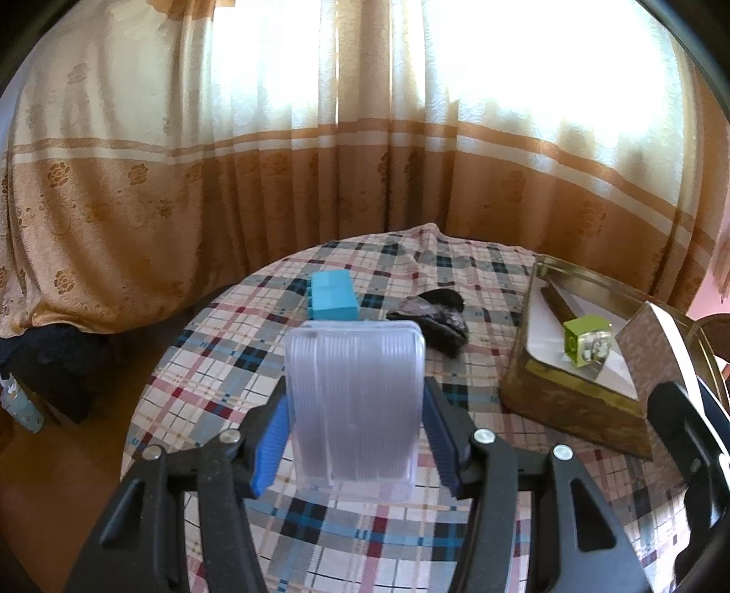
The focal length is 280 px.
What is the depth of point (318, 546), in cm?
10.8
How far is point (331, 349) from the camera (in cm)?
10.0
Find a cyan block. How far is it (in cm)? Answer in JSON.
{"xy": [331, 293], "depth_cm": 24.7}
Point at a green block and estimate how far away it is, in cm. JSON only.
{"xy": [589, 338], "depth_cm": 17.3}
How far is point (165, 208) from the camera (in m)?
0.822
